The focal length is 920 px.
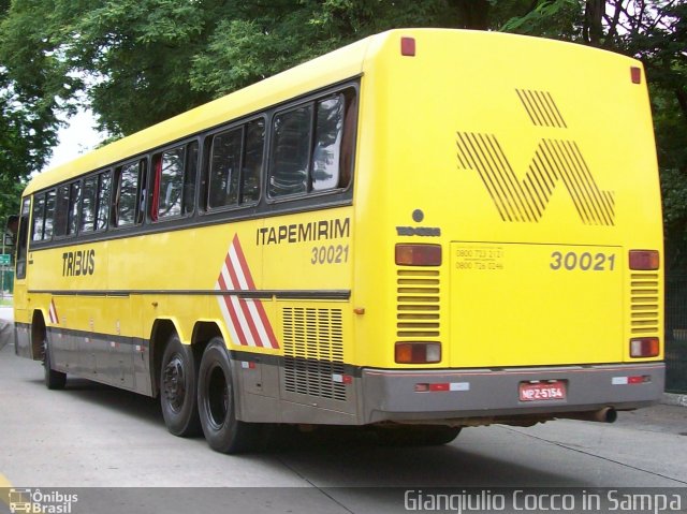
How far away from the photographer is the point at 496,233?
6.86 meters

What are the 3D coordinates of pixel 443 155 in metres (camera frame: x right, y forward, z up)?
(0.74, 6.79, 0.75)

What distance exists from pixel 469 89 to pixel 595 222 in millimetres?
1463

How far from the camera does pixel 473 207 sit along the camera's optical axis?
6.80 m

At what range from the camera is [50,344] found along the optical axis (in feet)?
47.5

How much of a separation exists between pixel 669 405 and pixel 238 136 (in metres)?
7.77

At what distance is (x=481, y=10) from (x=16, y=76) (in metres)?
10.8

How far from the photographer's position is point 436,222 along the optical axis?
262 inches

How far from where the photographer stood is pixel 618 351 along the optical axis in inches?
286

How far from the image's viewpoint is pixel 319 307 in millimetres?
7117

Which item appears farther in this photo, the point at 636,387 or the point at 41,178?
the point at 41,178

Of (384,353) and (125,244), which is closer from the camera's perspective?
(384,353)

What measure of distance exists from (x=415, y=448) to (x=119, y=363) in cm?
411

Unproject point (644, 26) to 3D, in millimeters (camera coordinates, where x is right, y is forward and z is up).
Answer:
(4816, 14758, 3692)

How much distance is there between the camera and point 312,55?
15250 millimetres

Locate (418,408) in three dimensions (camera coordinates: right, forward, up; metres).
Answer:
(0.52, 6.43, -1.05)

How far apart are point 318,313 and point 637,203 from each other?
276 centimetres

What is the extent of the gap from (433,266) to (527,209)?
38.8 inches

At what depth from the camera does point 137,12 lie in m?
16.3

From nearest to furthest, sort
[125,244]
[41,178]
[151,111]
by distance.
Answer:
[125,244], [41,178], [151,111]

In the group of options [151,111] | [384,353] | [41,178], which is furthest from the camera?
[151,111]

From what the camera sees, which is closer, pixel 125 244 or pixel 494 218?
pixel 494 218

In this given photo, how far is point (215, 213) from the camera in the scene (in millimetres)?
9109
